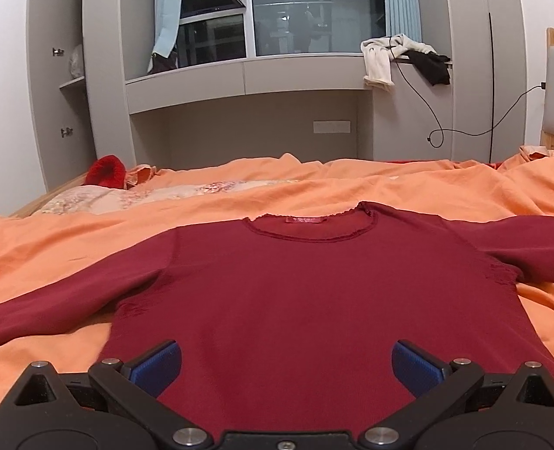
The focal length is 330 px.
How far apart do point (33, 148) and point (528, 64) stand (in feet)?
9.698

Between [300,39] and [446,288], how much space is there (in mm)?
2449

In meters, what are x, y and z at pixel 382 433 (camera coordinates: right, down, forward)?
(0.023, 0.044, 0.057)

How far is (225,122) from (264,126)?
28.0 cm

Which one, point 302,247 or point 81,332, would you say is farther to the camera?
point 302,247

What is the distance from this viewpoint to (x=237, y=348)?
239 millimetres

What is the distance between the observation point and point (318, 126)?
85.65 inches

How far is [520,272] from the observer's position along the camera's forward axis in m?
0.292

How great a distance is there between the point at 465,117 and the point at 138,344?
6.183 ft

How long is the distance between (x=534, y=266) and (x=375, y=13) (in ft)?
8.420

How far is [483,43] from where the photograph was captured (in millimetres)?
1379

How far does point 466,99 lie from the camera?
1510 millimetres

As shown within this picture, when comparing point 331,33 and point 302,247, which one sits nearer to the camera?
point 302,247

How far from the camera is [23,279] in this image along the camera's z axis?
15.01 inches

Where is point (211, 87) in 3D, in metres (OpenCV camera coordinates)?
(-0.351, -0.744, 1.634)

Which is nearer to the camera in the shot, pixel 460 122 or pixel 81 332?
pixel 81 332

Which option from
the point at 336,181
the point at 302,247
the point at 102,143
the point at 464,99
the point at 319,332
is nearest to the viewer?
the point at 319,332

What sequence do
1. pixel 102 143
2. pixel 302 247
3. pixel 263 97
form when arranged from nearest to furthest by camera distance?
pixel 302 247 → pixel 102 143 → pixel 263 97

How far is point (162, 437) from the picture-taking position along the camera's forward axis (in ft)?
0.187

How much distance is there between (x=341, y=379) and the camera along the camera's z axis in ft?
0.671

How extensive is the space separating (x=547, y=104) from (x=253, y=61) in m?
1.451

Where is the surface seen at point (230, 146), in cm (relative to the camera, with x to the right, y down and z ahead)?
(-32.9, -56.1, 227.4)

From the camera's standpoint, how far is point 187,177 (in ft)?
3.823
